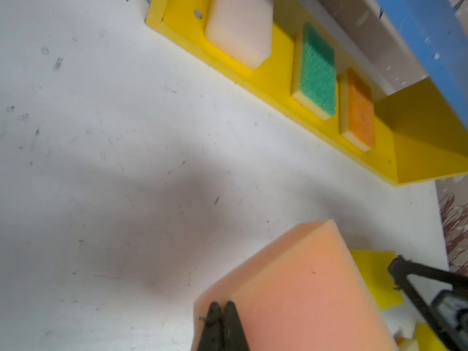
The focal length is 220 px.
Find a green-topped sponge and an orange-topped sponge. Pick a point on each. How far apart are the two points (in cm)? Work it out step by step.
Green-topped sponge: at (313, 86), depth ≈ 28.4 cm
Orange-topped sponge: at (356, 94), depth ≈ 34.7 cm
Offset across the image ≈ 9.7 cm
Depth offset = 34.7 − 28.4 = 6.3 cm
Distance = √(offset across the image² + depth offset²) = √(9.7² + 6.3²) = 11.6 cm
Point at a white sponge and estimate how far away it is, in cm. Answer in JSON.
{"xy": [240, 23], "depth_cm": 21.9}
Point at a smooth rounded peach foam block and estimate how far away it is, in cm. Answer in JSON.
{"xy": [319, 337], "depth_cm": 10.5}
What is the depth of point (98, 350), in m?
0.141
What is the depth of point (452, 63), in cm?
22.6
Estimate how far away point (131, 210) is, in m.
0.167
